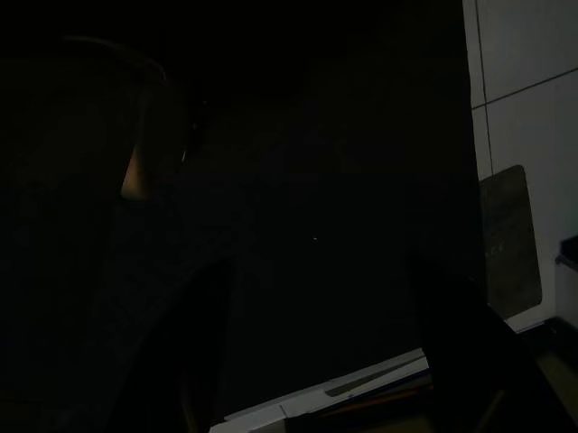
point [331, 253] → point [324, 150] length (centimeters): 11.4
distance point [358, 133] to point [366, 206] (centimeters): 7.7
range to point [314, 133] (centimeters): 35.9
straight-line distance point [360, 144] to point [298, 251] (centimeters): 13.0
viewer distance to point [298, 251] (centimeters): 39.6
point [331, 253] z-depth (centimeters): 40.3
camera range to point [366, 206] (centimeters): 38.9
